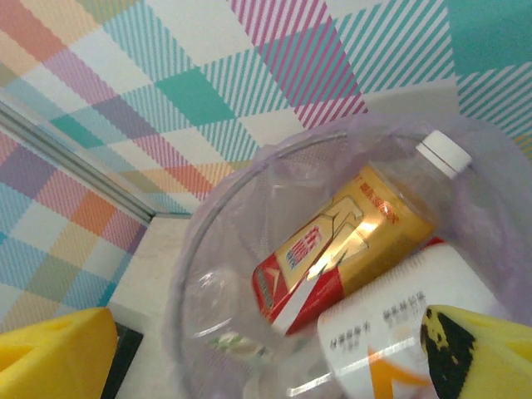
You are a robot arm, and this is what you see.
Scanning the gripper right-to-left across the camera view, does it line up with the white cap seen at (438, 149) after or before crossing where it is now? Answer: before
The white cap seen at (438, 149) should sit in the middle of the final image. Adding canvas is not allowed, only trimming: which side, left or right? Answer: left
